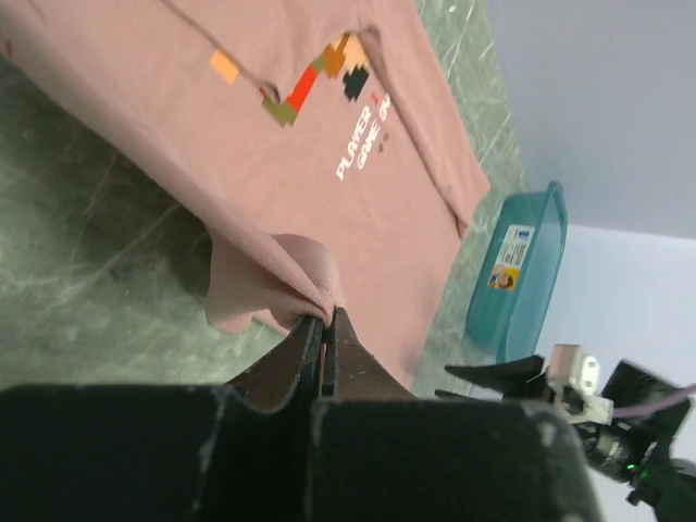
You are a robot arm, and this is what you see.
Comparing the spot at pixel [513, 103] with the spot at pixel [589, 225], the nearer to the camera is the spot at pixel [513, 103].
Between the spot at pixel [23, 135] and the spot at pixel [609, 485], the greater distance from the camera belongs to the spot at pixel [609, 485].
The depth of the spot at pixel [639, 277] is 85.9 cm.
